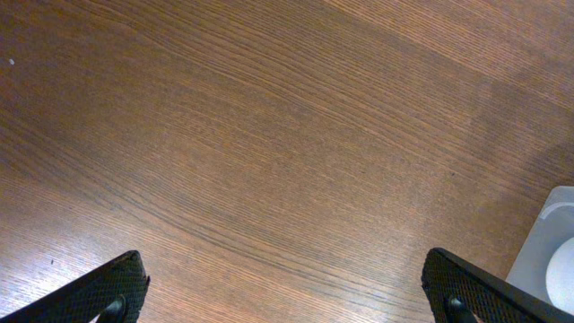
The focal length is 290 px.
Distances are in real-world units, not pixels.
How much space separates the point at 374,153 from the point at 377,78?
0.076 m

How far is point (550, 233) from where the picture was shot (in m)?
0.301

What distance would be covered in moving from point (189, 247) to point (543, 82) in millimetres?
403

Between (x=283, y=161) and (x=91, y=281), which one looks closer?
(x=91, y=281)

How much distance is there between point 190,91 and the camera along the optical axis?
0.291 meters

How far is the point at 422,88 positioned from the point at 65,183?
376 mm

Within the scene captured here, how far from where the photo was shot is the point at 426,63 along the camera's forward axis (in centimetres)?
29.5

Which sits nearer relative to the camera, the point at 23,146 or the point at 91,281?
the point at 91,281

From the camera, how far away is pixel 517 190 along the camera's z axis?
0.303 metres

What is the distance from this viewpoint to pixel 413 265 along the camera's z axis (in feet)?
0.999

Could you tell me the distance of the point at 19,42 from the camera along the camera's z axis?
0.935 ft

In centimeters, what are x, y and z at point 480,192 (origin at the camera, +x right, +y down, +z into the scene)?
(20.1, 3.2, 30.2)

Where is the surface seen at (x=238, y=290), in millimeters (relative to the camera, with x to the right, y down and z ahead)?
(-52, 133, 301)

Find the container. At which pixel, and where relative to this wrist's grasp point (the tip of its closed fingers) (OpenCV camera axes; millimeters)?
[549, 251], offset (275, 60, 207)

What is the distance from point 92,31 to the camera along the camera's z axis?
0.286 m

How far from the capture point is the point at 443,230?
303 mm

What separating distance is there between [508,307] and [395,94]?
26.2cm
